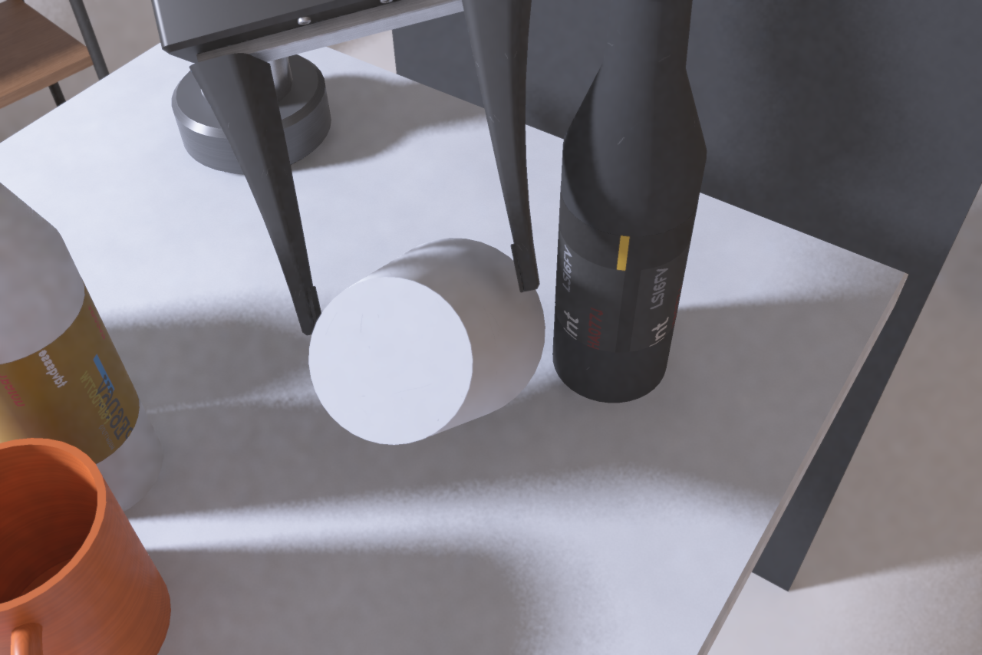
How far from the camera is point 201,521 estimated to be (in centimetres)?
44.5

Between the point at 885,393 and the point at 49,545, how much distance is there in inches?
49.77

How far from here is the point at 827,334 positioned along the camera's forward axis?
0.51 meters

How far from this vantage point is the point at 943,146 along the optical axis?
71.2 cm

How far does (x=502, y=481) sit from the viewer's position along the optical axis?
0.46 m

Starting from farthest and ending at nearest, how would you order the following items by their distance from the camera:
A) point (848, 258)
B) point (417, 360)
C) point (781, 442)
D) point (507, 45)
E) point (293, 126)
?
1. point (293, 126)
2. point (848, 258)
3. point (781, 442)
4. point (507, 45)
5. point (417, 360)

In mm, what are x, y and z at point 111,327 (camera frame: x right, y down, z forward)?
(-208, 0, 526)

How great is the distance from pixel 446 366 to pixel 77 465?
0.15 m

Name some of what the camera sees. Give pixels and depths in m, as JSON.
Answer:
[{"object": "cup", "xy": [426, 343], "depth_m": 0.338}]

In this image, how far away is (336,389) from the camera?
0.35 meters

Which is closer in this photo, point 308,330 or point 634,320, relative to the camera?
point 308,330

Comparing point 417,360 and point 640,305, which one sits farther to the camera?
point 640,305

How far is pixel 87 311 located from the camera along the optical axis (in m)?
0.38

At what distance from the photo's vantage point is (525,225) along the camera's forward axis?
14.88 inches

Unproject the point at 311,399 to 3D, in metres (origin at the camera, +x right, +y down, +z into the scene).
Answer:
(-0.091, 0.037, 0.491)

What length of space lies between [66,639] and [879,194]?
0.66m

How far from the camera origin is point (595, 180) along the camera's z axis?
38.7 centimetres

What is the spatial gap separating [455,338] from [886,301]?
0.989ft
